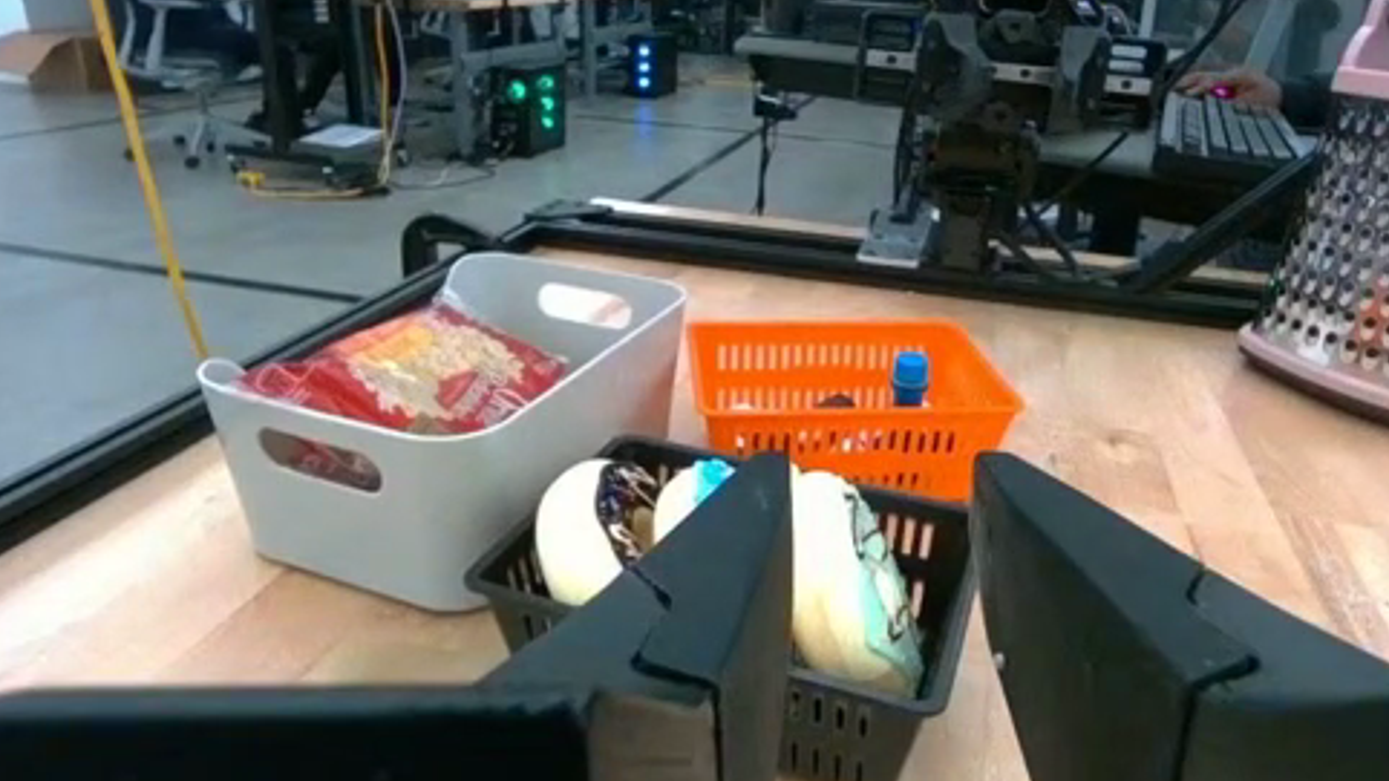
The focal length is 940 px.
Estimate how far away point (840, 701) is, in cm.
26.9
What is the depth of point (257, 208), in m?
3.85
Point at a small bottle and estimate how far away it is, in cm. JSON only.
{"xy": [909, 367], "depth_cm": 45.1}
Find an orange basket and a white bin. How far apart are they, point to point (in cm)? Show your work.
Orange basket: at (773, 367), depth ~ 51.8 cm
White bin: at (390, 540), depth ~ 35.1 cm
Gap across the image ~ 15.3 cm
Depth gap = 51.8 - 35.1 = 16.7 cm
Straight-line distance = sqrt(gap across the image**2 + depth gap**2) = sqrt(15.3**2 + 16.7**2) = 22.6 cm
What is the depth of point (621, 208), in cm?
88.6
